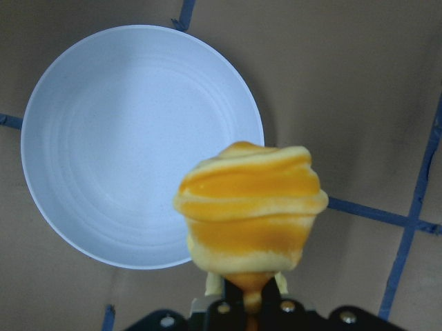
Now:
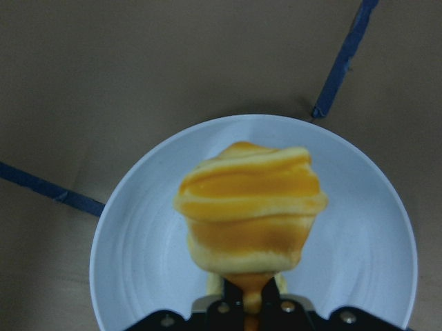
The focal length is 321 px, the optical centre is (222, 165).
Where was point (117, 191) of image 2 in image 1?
[33, 100]
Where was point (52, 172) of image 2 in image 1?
out of view
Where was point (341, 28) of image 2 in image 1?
out of view
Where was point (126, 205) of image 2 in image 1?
[44, 114]
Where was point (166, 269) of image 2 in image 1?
[86, 165]
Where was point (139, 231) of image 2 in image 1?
[60, 136]
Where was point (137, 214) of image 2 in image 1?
[56, 121]
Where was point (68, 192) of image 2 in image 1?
[6, 118]
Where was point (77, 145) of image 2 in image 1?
[8, 81]
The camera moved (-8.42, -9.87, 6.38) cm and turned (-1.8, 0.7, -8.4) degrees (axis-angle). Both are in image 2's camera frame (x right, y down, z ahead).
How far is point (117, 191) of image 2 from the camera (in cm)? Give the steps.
In image 1: (33, 100)
Lens distortion: small
Without the rotation = (33, 100) rotated by (1.8, -0.7, 8.4) degrees = (39, 61)
Disparity in y = 61 − 191 = -130 px
Pixels from centre = 61 − 165 = -104 px
Depth = (focal length × move down − pixels from centre × move ahead) / disparity = (321 × (-9.87) − (-104) × 6.38) / (-130) = (-3168.27 − (-663.52)) / (-130) = -2504.75 / (-130) = 19.3 cm
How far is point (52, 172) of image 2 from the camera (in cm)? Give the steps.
In image 1: out of view, so can't triangulate
Estimated depth ≈ 22.1 cm
